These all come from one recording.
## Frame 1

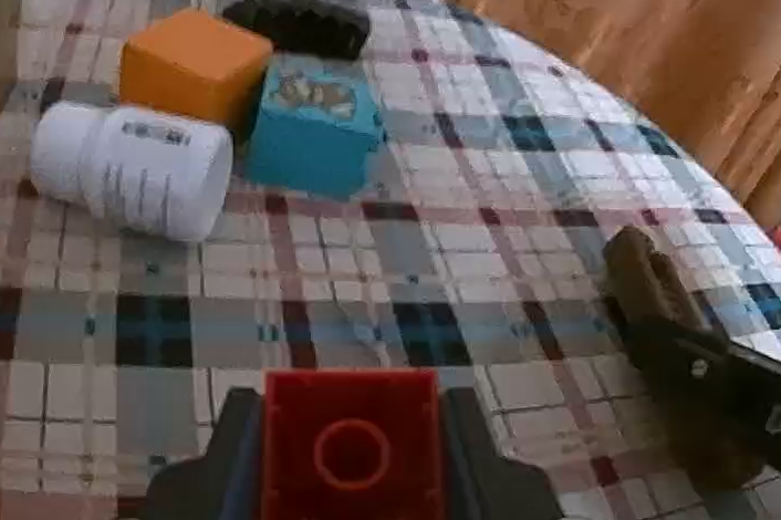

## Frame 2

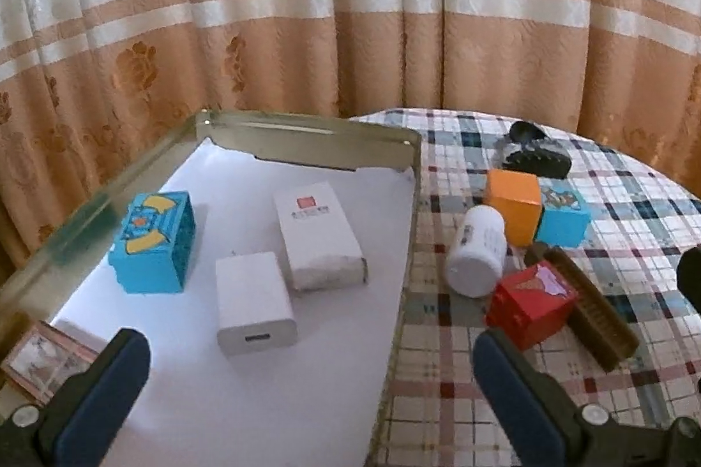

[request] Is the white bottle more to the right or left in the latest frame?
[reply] right
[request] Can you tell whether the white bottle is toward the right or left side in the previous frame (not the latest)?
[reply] left
